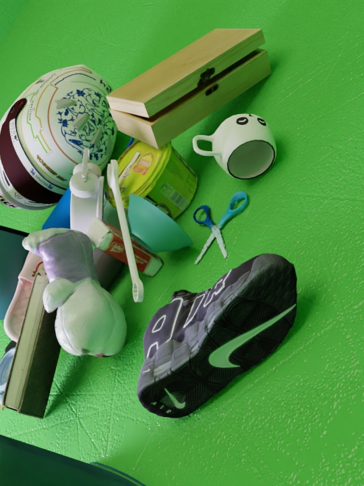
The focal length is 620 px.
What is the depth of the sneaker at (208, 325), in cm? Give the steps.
Opposite edges: (137, 388), (295, 270)
Actual size parallel to the image plane: about 24.5 cm
Apparent size = sqrt((295 - 137)^2 + (388 - 270)^2) = 197 px
Distance = focal length * actual size / apparent size = 620 * 24.5 / 197 = 77.1 cm
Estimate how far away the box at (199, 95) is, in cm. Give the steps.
Opposite edges: (118, 129), (264, 38)
Actual size parallel to the image plane: about 28.4 cm
Apparent size = sqrt((264 - 118)^2 + (129 - 38)^2) = 172 px
Distance = focal length * actual size / apparent size = 620 * 28.4 / 172 = 102.4 cm
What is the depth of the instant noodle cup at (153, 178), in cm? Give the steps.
Opposite edges: (171, 144), (171, 218)
Actual size parallel to the image plane: about 12.4 cm
Apparent size = 218 - 144 = 74 px
Distance = focal length * actual size / apparent size = 620 * 12.4 / 74 = 103.9 cm
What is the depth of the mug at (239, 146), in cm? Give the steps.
Opposite edges: (192, 146), (276, 146)
Actual size parallel to the image plane: about 12.3 cm
Apparent size = 276 - 192 = 84 px
Distance = focal length * actual size / apparent size = 620 * 12.3 / 84 = 90.8 cm
